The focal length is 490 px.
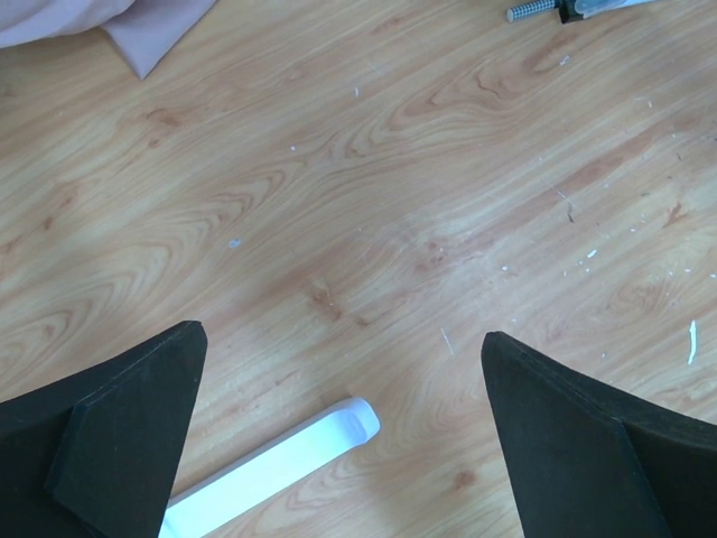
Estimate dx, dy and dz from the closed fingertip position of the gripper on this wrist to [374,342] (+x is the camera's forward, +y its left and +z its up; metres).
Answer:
(0.213, -0.018, -0.035)

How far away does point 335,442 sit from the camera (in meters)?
0.34

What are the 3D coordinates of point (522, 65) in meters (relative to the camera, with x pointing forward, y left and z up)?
(0.378, -0.127, 0.157)

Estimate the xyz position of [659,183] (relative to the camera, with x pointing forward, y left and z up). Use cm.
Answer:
(38.5, -23.6, 6.7)

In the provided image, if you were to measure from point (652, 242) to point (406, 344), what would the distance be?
0.689 feet

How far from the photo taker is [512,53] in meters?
0.38

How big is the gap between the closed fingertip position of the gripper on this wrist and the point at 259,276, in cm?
21.8

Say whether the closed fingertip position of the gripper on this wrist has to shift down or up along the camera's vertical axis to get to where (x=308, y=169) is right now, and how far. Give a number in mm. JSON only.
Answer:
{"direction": "up", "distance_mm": 94}

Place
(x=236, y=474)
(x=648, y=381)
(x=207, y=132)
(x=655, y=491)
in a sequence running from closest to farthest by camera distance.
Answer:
(x=655, y=491) → (x=236, y=474) → (x=207, y=132) → (x=648, y=381)

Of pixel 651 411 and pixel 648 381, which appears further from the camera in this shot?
pixel 648 381

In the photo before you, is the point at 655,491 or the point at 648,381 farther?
the point at 648,381

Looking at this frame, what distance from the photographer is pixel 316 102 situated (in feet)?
1.19

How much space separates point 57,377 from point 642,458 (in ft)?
1.24

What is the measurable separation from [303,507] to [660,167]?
0.38m

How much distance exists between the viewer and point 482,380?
14.48 inches

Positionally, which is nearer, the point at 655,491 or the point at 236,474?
the point at 655,491

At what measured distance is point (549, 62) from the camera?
380 millimetres

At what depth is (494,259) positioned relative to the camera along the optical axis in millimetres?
372

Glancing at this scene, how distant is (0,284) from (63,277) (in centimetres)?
4.5

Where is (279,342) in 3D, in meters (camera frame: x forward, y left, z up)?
(0.355, 0.059, -0.054)

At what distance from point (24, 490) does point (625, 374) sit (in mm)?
406

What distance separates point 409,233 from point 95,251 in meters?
0.23

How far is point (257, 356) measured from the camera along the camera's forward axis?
1.160ft

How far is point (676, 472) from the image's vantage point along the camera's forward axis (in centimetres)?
6.2

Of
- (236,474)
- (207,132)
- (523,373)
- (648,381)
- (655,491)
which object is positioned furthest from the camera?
(648,381)

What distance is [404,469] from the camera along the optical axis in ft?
1.18

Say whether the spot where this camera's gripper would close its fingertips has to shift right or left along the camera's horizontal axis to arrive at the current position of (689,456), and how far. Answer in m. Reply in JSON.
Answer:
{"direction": "right", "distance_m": 0.046}
